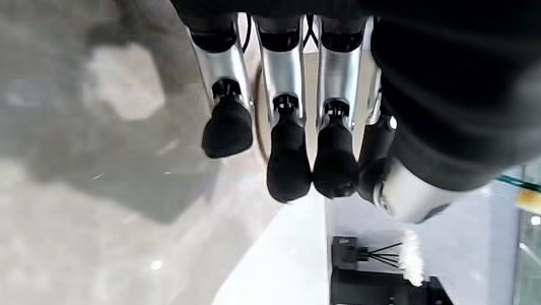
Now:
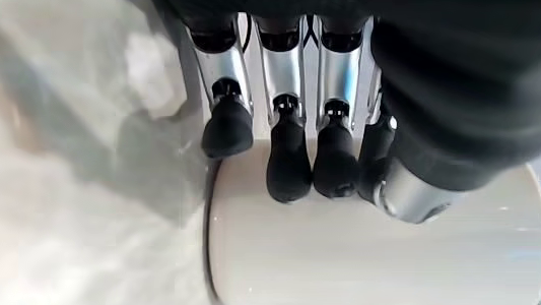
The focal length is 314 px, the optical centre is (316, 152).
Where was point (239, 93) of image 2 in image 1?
on the gripper
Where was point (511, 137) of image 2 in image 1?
on the gripper
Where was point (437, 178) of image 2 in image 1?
on the gripper
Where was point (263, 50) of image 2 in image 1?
on the gripper
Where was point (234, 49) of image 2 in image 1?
on the gripper
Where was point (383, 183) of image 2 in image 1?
on the gripper
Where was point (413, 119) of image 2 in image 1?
on the gripper
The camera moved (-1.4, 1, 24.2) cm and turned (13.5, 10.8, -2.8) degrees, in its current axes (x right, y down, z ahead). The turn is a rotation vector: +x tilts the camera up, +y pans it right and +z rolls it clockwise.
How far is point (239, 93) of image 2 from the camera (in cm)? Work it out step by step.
Match in image 1: it moves with the camera, so can't triangulate
Depth ≈ 13.2 cm
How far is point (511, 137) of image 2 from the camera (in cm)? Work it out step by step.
Match in image 1: it moves with the camera, so can't triangulate
Depth ≈ 6.0 cm
